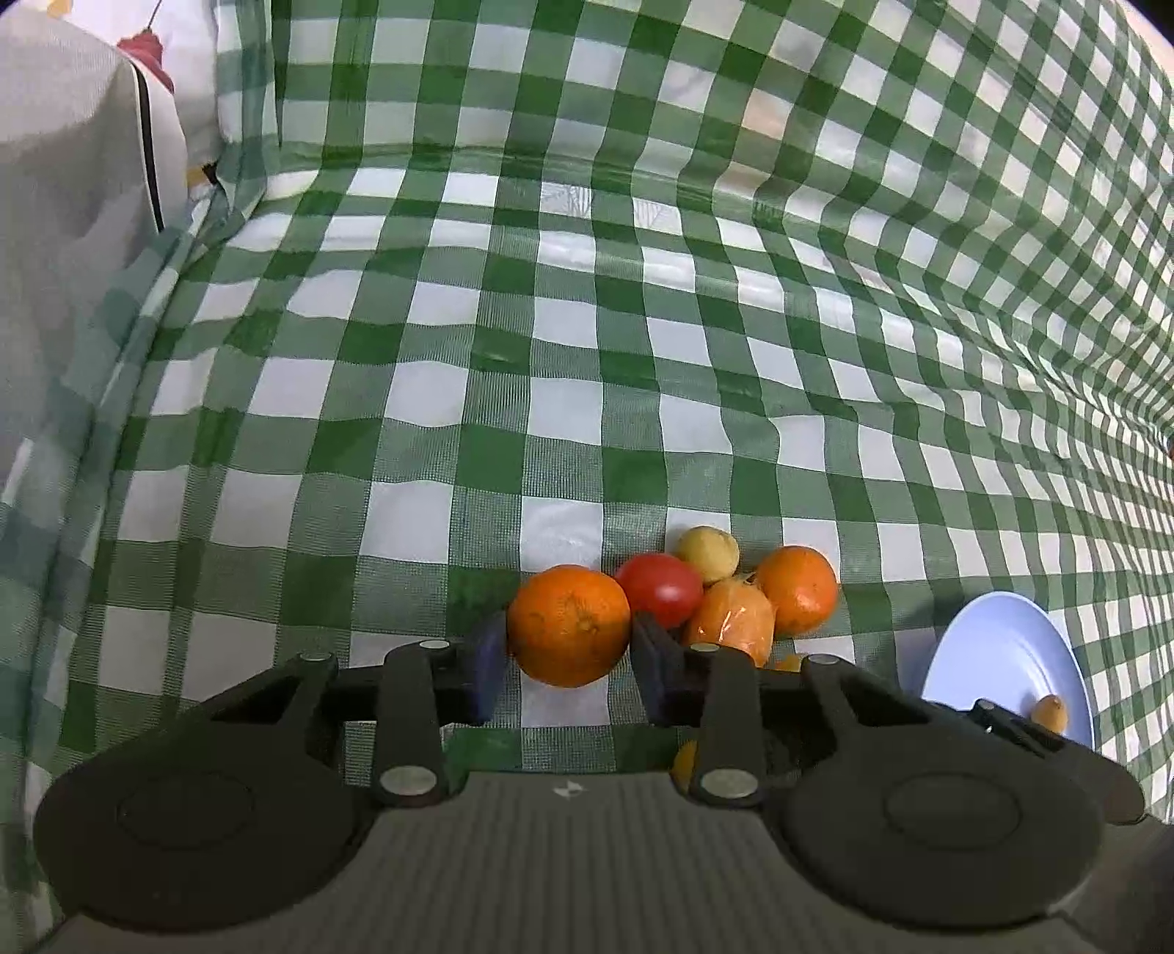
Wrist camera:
What's the camera depth reading for the small orange fruit at pixel (569, 624)?
Options: 297mm | 138mm | 30mm | 64mm
138mm
What's the camera depth reading for the small yellow fruit at pixel (706, 548)?
Options: 107mm | 205mm | 393mm
205mm
What's the camera depth reading for the red tomato?
Options: 394mm | 191mm | 814mm | 92mm
191mm
What's the camera depth reading for the light blue plate?
Options: 337mm | 230mm | 723mm | 494mm
230mm
Determine whether the small yellow fruit at pixel (706, 548) is narrower than 50mm.
Options: No | Yes
Yes
